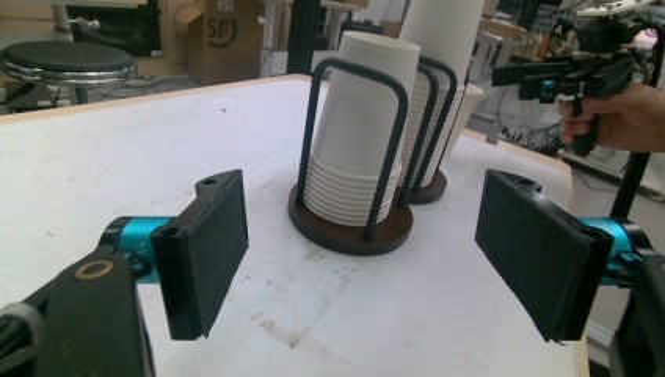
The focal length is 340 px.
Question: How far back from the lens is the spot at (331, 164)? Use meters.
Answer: approximately 0.247 meters

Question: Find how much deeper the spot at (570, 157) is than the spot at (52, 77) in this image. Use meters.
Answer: approximately 1.565 meters

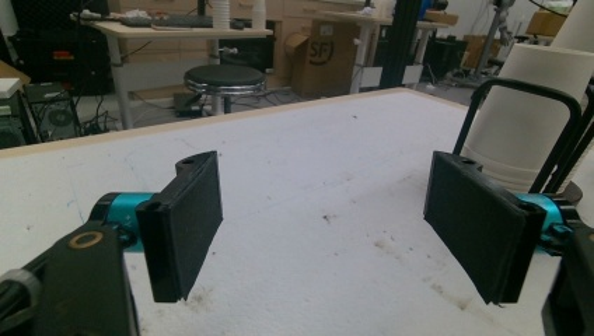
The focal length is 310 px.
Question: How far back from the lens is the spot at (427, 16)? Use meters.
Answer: approximately 2.429 meters

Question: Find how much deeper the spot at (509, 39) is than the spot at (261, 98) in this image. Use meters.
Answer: approximately 1.050 meters

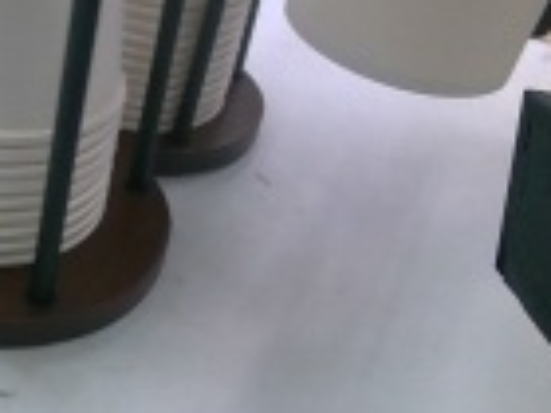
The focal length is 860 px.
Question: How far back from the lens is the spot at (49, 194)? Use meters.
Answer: approximately 0.207 meters

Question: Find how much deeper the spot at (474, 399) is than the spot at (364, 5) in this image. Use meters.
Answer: approximately 0.090 meters

